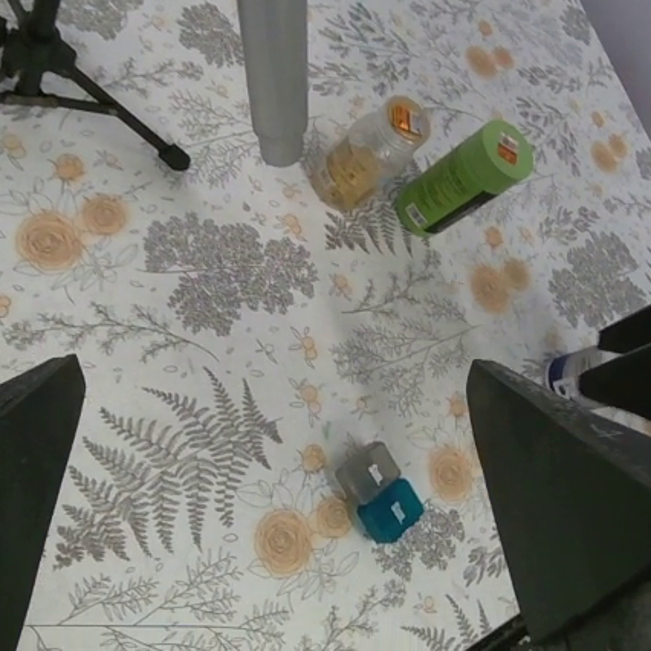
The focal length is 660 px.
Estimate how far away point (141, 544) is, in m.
0.372
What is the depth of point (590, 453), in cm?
9.1
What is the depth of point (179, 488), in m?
0.393
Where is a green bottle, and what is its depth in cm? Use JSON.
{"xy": [486, 162], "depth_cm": 47.0}
